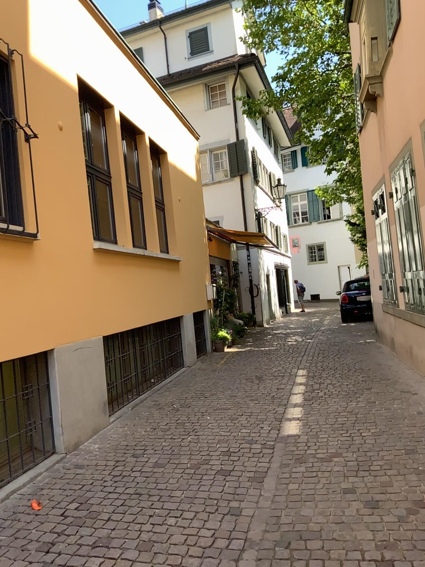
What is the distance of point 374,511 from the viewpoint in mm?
2943

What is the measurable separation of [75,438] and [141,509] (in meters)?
1.71

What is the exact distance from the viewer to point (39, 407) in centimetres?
443

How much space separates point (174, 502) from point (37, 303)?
2.13m

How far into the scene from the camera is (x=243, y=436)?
463 centimetres

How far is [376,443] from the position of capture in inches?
160

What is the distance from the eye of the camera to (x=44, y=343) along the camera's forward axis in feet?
14.2

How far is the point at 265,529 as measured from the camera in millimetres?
2891

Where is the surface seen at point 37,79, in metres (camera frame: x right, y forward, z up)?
(-1.76, 4.72, 2.02)

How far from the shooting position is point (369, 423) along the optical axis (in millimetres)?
4574

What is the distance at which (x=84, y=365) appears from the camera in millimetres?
4980

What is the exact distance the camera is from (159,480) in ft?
12.2

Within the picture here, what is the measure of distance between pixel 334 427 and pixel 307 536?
76.5 inches

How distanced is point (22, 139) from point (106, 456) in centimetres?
300

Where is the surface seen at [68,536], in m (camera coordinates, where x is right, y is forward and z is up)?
(-0.92, 2.98, -1.61)

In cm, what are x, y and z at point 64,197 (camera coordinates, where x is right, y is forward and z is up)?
(-157, 497, 89)
